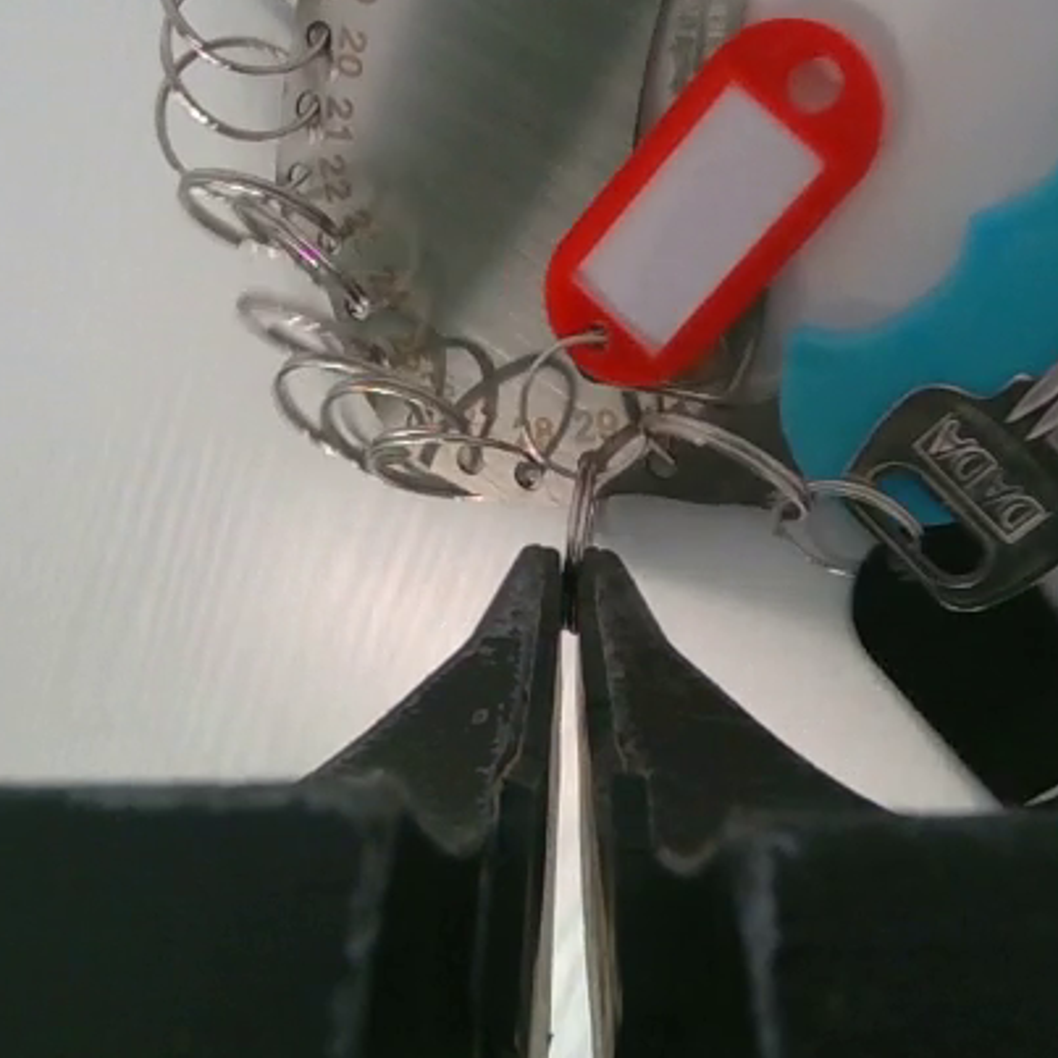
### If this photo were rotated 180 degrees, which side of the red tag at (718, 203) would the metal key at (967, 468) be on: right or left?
left

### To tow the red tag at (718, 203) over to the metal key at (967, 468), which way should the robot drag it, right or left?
right

